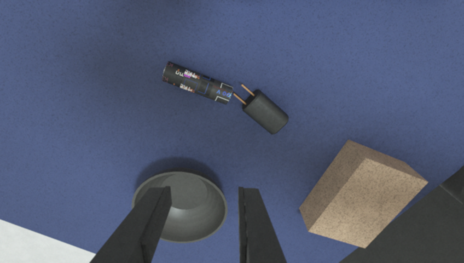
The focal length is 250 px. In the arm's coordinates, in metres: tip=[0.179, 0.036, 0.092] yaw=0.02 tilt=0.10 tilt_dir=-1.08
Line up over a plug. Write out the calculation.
Plug: pixel (264, 110)
Spot straight below the gripper: (215, 73)
Offset right in the picture ~ 0.050 m
Offset up in the picture ~ -0.033 m
Picture right, in the arm's axes = (cos(yaw), sin(yaw)) = (cos(0.02), sin(0.02)) = (1.000, 0.020)
Picture up, in the arm's axes = (-sin(yaw), cos(yaw)) = (-0.020, 1.000)
Move = offset right * picture right + offset up * picture up = 0.050 * (1.000, 0.020) + (-0.033) * (-0.020, 1.000) = (0.051, -0.032) m
Goal = tip + move = (0.179, 0.036) + (0.051, -0.032) = (0.230, 0.004) m
Distance to move = sqrt(0.051**2 + (-0.032)**2) = 0.060 m
Lined up before moving (within 0.02 m)? 0.060 >= 0.02, so no
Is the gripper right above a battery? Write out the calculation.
Battery: pixel (197, 83)
Spot straight below the gripper: (215, 73)
Offset right in the picture ~ -0.018 m
Offset up in the picture ~ -0.005 m
Picture right, in the arm's axes = (cos(yaw), sin(yaw)) = (cos(0.02), sin(0.02)) = (1.000, 0.020)
Picture up, in the arm's axes = (-sin(yaw), cos(yaw)) = (-0.020, 1.000)
Move = offset right * picture right + offset up * picture up = -0.018 * (1.000, 0.020) + (-0.005) * (-0.020, 1.000) = (-0.018, -0.005) m
Goal = tip + move = (0.179, 0.036) + (-0.018, -0.005) = (0.161, 0.031) m
Distance to move = sqrt((-0.018)**2 + (-0.005)**2) = 0.019 m
Lined up (within 0.02 m)? 0.019 < 0.02, so yes
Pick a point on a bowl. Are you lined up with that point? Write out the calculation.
Bowl: pixel (189, 205)
Spot straight below the gripper: (215, 73)
Offset right in the picture ~ -0.040 m
Offset up in the picture ~ -0.180 m
Picture right, in the arm's axes = (cos(yaw), sin(yaw)) = (cos(0.02), sin(0.02)) = (1.000, 0.020)
Picture up, in the arm's axes = (-sin(yaw), cos(yaw)) = (-0.020, 1.000)
Move = offset right * picture right + offset up * picture up = -0.040 * (1.000, 0.020) + (-0.180) * (-0.020, 1.000) = (-0.036, -0.181) m
Goal = tip + move = (0.179, 0.036) + (-0.036, -0.181) = (0.143, -0.145) m
Distance to move = sqrt((-0.036)**2 + (-0.181)**2) = 0.185 m
Lined up (within 0.02 m)? 0.185 >= 0.02, so no
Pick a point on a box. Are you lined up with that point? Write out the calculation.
Box: pixel (359, 195)
Spot straight below the gripper: (215, 73)
Offset right in the picture ~ 0.168 m
Offset up in the picture ~ -0.133 m
Picture right, in the arm's axes = (cos(yaw), sin(yaw)) = (cos(0.02), sin(0.02)) = (1.000, 0.020)
Picture up, in the arm's axes = (-sin(yaw), cos(yaw)) = (-0.020, 1.000)
Move = offset right * picture right + offset up * picture up = 0.168 * (1.000, 0.020) + (-0.133) * (-0.020, 1.000) = (0.171, -0.130) m
Goal = tip + move = (0.179, 0.036) + (0.171, -0.130) = (0.350, -0.094) m
Distance to move = sqrt(0.171**2 + (-0.130)**2) = 0.215 m
Lined up (within 0.02 m)? 0.215 >= 0.02, so no
